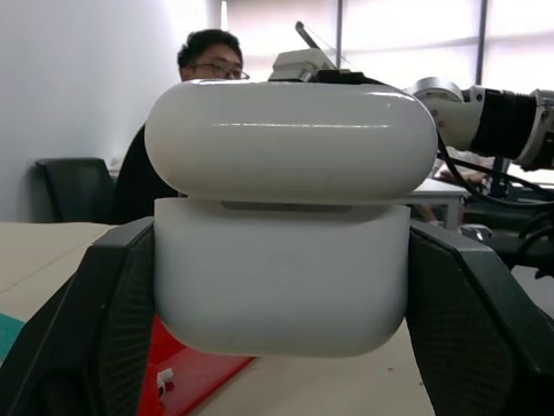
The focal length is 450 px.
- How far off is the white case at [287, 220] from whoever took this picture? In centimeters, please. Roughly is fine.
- Somewhere near 9 centimeters.
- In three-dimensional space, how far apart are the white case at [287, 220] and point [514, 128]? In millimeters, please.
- I get 372 millimeters.
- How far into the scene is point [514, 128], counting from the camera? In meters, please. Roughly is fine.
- That's 0.39 meters.
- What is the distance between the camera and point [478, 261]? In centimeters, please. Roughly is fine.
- Around 7 centimeters.
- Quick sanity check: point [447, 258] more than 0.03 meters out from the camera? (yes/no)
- yes
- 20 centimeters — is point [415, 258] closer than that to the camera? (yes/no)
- yes
